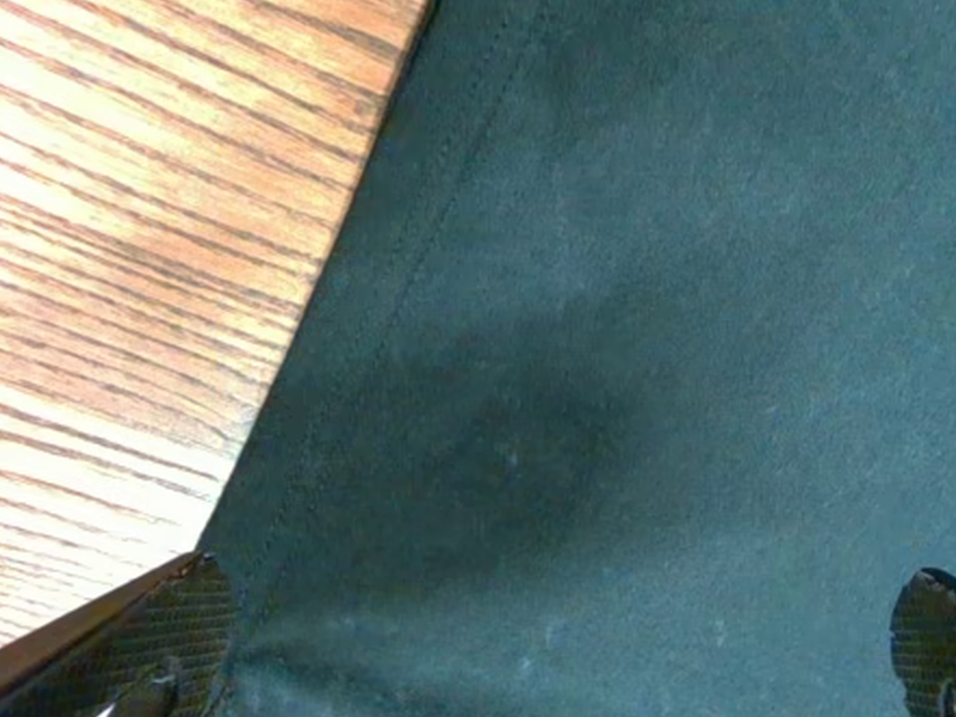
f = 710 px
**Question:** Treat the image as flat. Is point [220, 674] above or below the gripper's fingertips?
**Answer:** Below

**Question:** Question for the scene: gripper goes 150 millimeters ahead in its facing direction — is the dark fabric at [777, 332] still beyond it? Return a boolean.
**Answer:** False

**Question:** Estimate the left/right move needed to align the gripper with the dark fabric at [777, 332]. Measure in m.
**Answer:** right: 0.051

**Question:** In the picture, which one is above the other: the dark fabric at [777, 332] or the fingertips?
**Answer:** The dark fabric at [777, 332]

